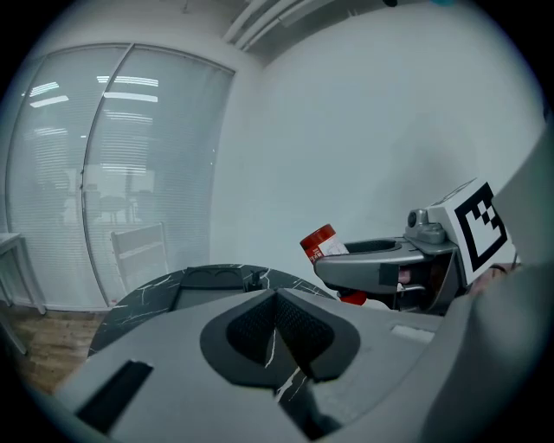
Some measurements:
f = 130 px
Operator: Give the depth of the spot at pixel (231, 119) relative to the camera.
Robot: 101.2 cm.
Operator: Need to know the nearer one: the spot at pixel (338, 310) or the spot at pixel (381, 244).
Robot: The spot at pixel (338, 310).
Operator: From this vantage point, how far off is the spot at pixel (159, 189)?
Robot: 79.5 cm.
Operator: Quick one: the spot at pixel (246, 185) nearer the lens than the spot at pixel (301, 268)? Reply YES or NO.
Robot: NO.
